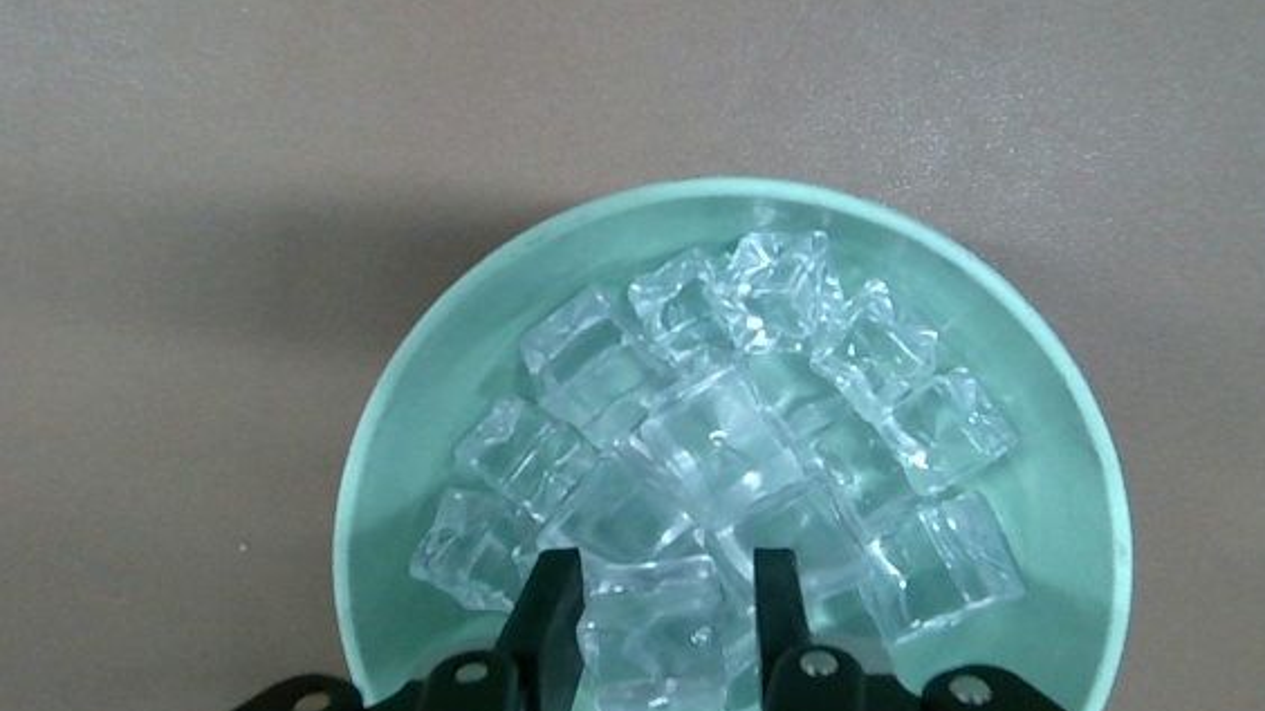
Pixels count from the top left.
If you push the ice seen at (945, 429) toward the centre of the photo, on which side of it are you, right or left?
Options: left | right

right

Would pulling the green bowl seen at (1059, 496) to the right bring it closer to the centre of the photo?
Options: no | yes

no

